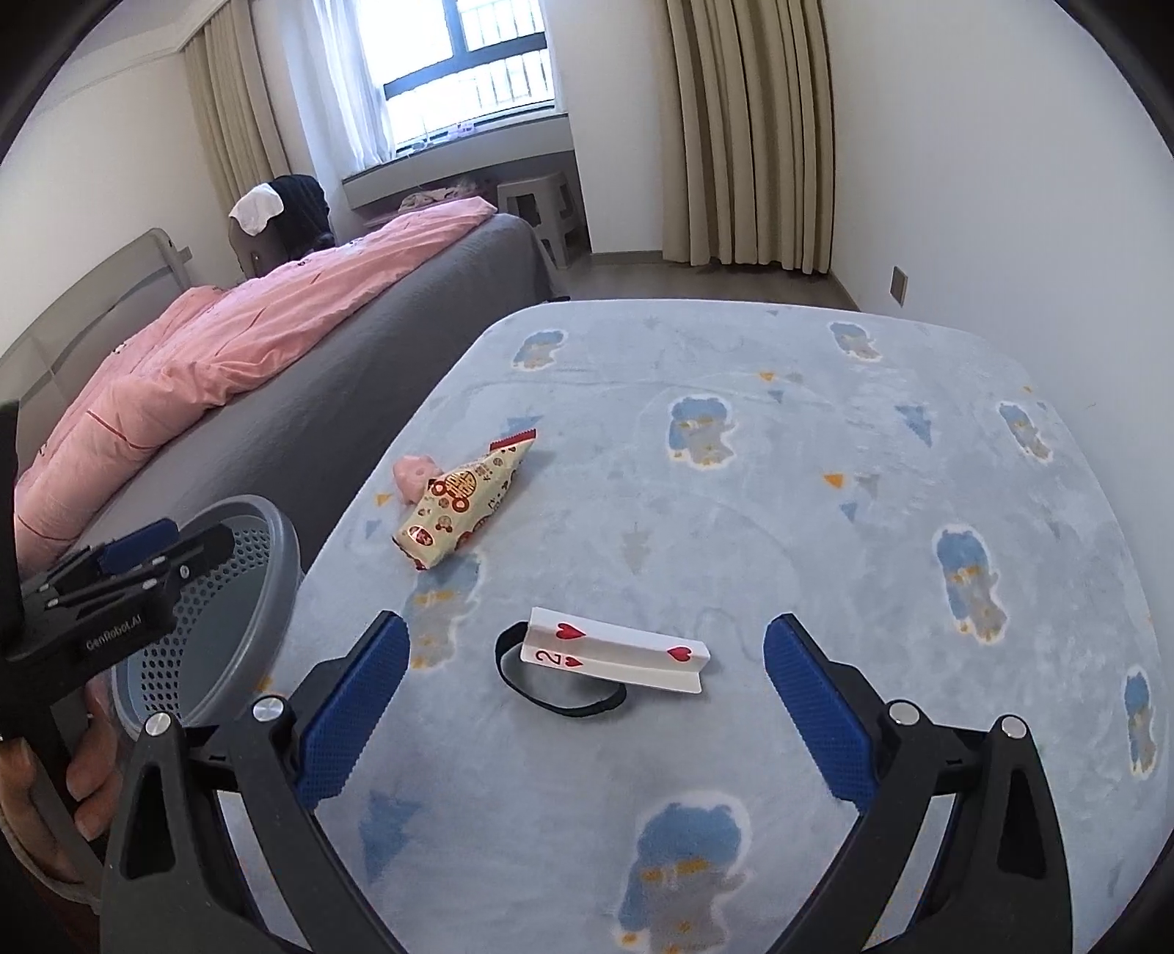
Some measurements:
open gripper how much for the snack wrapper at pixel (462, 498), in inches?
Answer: 1.6
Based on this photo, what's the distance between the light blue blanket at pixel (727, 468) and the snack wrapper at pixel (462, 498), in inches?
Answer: 7.2
